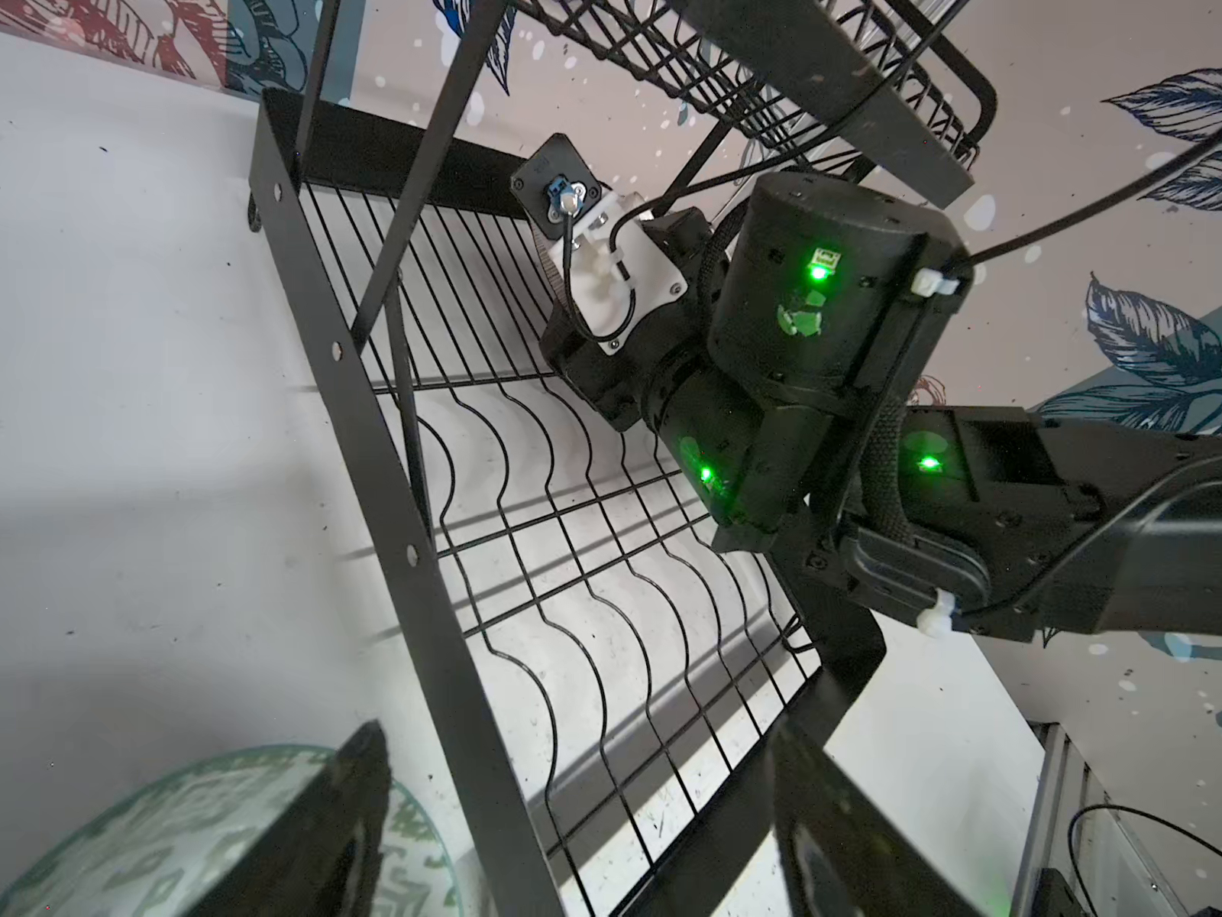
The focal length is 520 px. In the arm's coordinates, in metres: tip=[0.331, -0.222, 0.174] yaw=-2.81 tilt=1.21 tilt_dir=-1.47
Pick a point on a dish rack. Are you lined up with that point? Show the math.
Dish rack: pixel (570, 778)
Going straight down, the gripper lands at: (408, 804)
Offset right in the image ≈ 0.095 m
Offset up in the image ≈ 0.021 m
Image right, in the arm's axes = (cos(yaw), sin(yaw)) = (cos(-2.81), sin(-2.81)) = (-0.946, -0.326)
Image up, in the arm's axes = (-sin(yaw), cos(yaw)) = (0.326, -0.946)
Move = offset right × image right + offset up × image up = 0.095 × (-0.946, -0.326) + 0.021 × (0.326, -0.946) = (-0.083, -0.051) m
Goal = tip + move = (0.331, -0.222) + (-0.083, -0.051) = (0.248, -0.273) m
Length of the move = √((-0.083)² + (-0.051)²) = 0.097 m
Lined up (within 0.02 m)? 0.097 ≥ 0.02, so no
